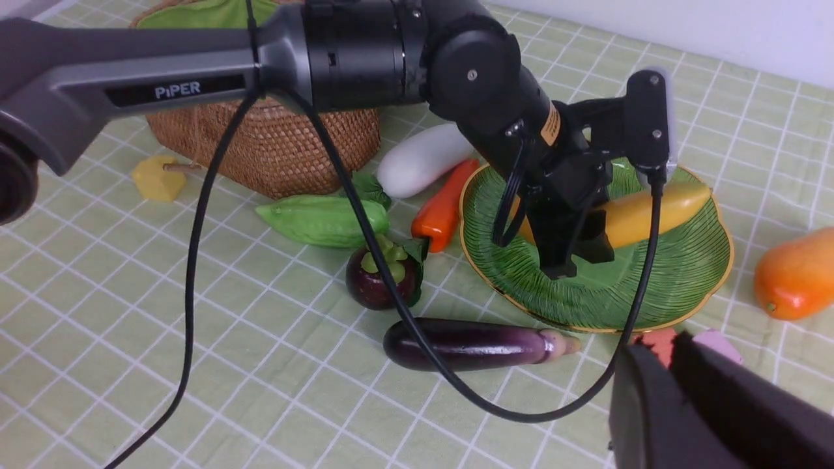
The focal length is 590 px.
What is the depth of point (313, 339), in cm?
52.6
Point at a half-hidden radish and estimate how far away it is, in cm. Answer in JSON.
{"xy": [420, 159], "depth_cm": 60.8}
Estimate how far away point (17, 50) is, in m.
0.288
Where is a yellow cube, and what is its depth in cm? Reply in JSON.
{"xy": [156, 179], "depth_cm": 61.9}
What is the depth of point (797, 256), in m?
0.505
